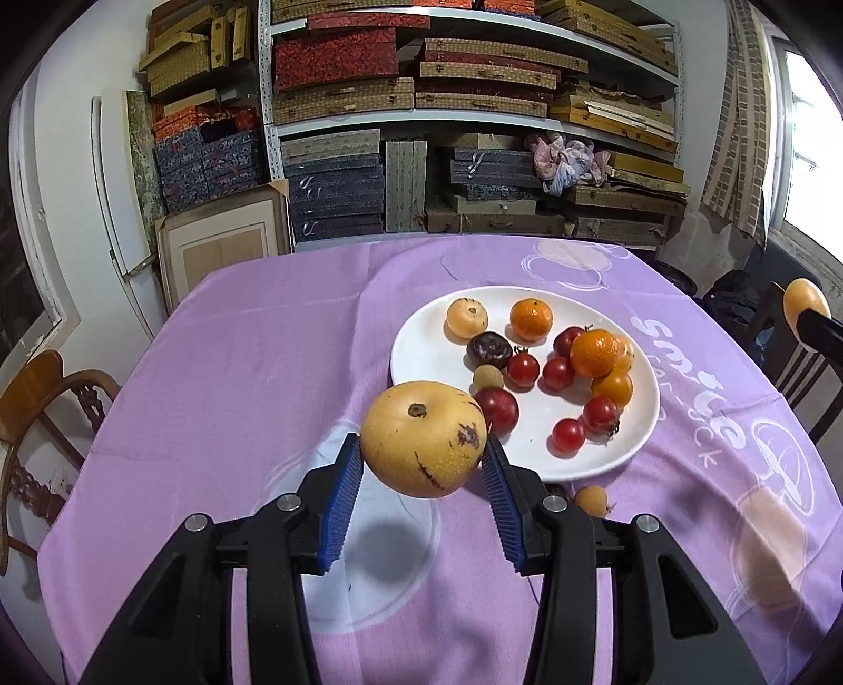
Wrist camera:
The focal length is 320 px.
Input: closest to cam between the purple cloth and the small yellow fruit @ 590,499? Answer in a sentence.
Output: Comparing how far the purple cloth and the small yellow fruit @ 590,499 are from the camera, the nearer is the small yellow fruit.
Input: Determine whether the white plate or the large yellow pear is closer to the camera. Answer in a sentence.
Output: In this photo, of the white plate and the large yellow pear, the one closer to the camera is the large yellow pear.
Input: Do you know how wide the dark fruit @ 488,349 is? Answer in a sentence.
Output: The dark fruit @ 488,349 is approximately 3.9cm in width.
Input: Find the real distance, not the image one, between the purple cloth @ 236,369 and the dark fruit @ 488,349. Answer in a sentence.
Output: The distance from the purple cloth to the dark fruit @ 488,349 is 28.2cm.
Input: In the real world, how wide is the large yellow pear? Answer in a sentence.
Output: The width across the large yellow pear works out to 4.4cm.
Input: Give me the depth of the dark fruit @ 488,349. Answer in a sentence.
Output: The dark fruit @ 488,349 appears at a camera distance of 30.3cm.
